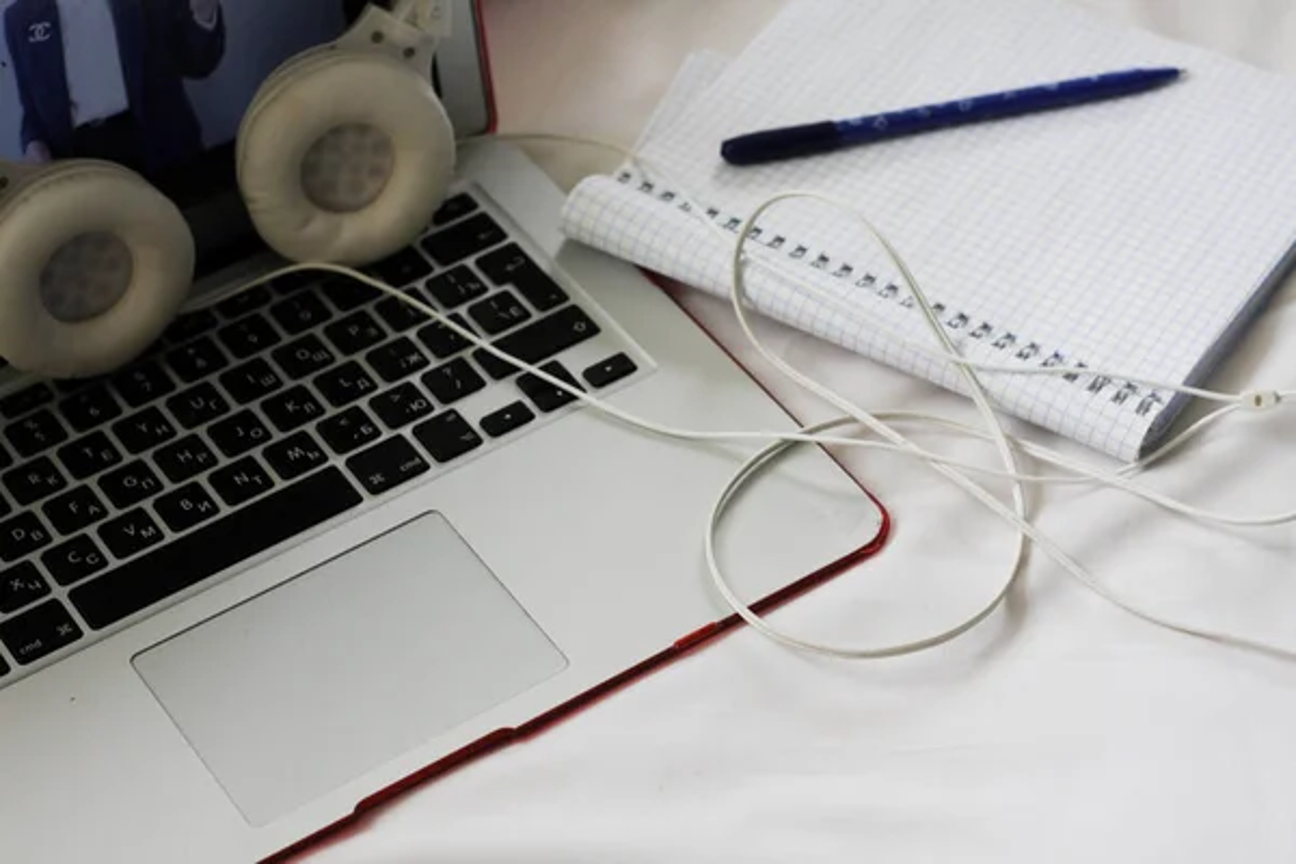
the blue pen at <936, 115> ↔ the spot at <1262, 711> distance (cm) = 24.2
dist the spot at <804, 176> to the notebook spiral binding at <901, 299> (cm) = 6.6
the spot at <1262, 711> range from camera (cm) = 71.2
